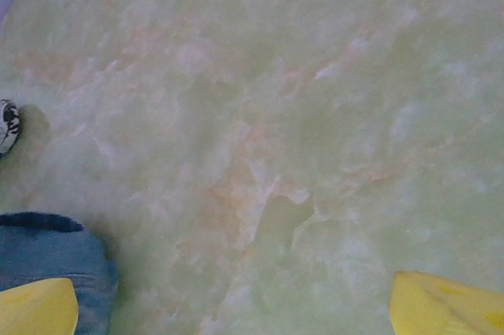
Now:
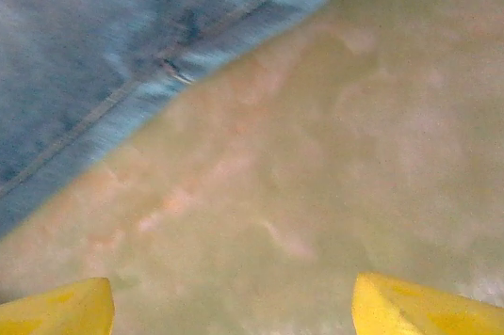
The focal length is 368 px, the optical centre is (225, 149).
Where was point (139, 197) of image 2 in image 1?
[182, 325]
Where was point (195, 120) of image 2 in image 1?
[208, 265]
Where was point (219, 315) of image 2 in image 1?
out of view
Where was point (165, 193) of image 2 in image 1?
[198, 321]
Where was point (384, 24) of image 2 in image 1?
[310, 182]
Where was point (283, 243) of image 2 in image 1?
out of view
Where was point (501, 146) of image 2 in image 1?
[408, 259]
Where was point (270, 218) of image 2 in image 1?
[268, 333]
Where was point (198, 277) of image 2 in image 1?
out of view
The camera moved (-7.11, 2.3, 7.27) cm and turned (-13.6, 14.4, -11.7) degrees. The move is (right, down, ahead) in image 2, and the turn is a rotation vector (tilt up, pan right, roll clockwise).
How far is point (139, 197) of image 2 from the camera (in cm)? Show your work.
Same point in image 1: (182, 325)
Lens distortion: small
With the camera's turn undone = (182, 325) rotated by (13.6, -14.4, 11.7) degrees = (64, 214)
Disparity in x = 64 - 139 = -75 px
Pixels from centre = 64 - 225 = -161 px
Depth = (focal length × move right - pixels from centre × move ahead) / disparity = (368 × (-7.11) - (-161) × 7.27) / (-75) = (-2616.48 - (-1170.47)) / (-75) = -1446.01 / (-75) = 19.3 cm
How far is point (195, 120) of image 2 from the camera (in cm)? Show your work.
Same point in image 1: (208, 265)
Lens distortion: small
With the camera's turn undone = (208, 265) rotated by (13.6, -14.4, 11.7) degrees = (100, 162)
Disparity in x = 100 - 195 = -95 px
Pixels from centre = 100 - 225 = -125 px
Depth = (focal length × move right - pixels from centre × move ahead) / disparity = (368 × (-7.11) - (-125) × 7.27) / (-95) = (-2616.48 - (-908.75)) / (-95) = -1707.73 / (-95) = 18.0 cm
